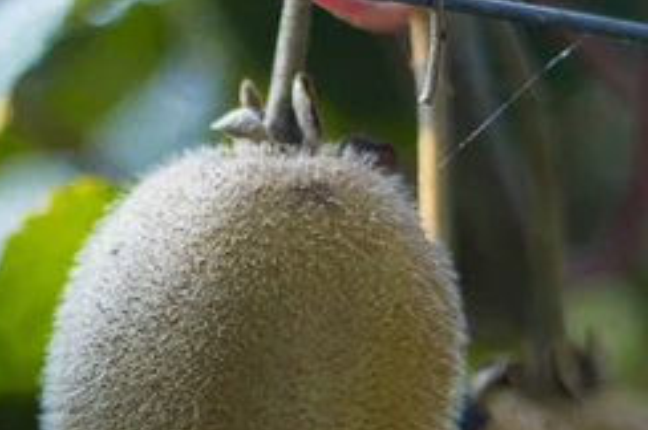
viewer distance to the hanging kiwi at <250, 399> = 33 cm
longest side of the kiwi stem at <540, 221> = 6 cm
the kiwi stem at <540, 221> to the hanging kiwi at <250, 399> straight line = 12 cm
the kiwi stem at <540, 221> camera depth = 44 cm
